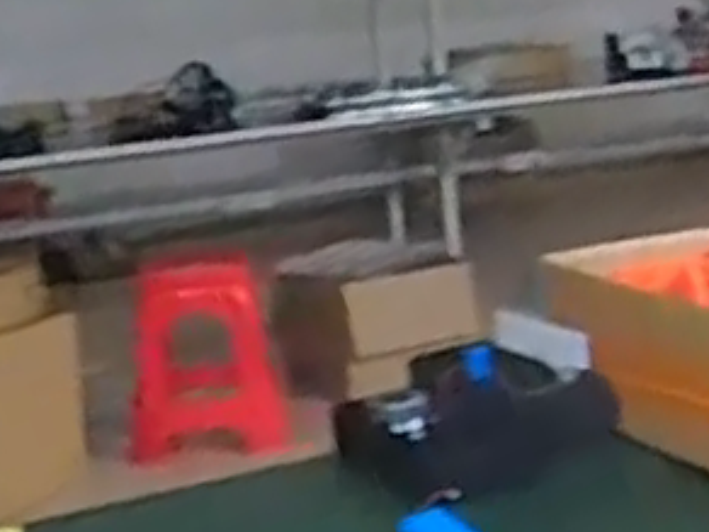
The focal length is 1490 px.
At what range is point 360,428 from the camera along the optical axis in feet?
4.005

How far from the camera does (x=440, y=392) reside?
122.5cm

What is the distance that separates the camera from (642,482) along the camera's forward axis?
3.669ft

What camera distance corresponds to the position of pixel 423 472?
1.187m

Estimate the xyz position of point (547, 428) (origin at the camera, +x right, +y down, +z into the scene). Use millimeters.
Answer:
(154, 130, 1190)

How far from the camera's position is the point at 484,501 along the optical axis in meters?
1.143

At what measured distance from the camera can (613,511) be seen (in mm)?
1094

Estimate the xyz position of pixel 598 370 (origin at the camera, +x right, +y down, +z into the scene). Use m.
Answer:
(0.197, 0.085, 1.199)

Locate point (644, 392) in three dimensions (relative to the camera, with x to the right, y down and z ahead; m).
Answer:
(0.226, 0.099, 1.155)

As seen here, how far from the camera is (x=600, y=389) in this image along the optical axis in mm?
1193

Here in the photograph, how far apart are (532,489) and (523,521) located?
0.128 feet

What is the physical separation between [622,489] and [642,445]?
0.054 m

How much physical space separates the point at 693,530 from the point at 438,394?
0.267m

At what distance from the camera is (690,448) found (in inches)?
44.45

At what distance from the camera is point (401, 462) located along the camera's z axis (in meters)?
1.197
